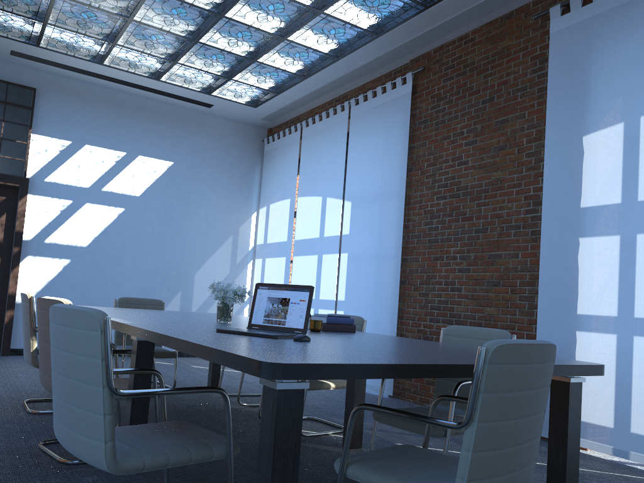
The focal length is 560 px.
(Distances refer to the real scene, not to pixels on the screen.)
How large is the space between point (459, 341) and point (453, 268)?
2282 mm

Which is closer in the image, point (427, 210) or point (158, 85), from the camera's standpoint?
point (427, 210)

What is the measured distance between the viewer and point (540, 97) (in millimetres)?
5089

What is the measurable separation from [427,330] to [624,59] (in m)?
3.09

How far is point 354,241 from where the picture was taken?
7.16 meters

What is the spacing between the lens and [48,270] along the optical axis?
309 inches

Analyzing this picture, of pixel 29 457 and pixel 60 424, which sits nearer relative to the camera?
pixel 60 424

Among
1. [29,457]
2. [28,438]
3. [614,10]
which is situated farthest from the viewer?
[614,10]

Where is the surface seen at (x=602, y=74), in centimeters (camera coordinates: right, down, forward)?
(227, -154, 452)

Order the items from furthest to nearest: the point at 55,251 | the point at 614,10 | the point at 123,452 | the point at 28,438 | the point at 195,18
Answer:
the point at 55,251 → the point at 195,18 → the point at 614,10 → the point at 28,438 → the point at 123,452

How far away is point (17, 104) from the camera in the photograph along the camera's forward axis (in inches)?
301

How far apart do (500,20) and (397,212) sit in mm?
2249

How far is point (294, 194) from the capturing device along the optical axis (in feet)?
28.3

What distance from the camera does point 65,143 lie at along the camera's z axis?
8.02 meters

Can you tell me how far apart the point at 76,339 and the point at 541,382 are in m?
1.68

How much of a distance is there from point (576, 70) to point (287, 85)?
13.6 ft

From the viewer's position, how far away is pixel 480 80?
5.73m

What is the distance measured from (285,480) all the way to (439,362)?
0.71 metres

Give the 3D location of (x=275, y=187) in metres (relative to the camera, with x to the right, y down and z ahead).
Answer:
(-0.77, -1.26, 9.17)

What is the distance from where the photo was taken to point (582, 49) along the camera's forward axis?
4.69 metres

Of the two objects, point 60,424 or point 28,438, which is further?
point 28,438

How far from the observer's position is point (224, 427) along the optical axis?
427 cm

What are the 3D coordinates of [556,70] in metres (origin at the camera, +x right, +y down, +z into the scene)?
(2.05, -1.70, 4.89)
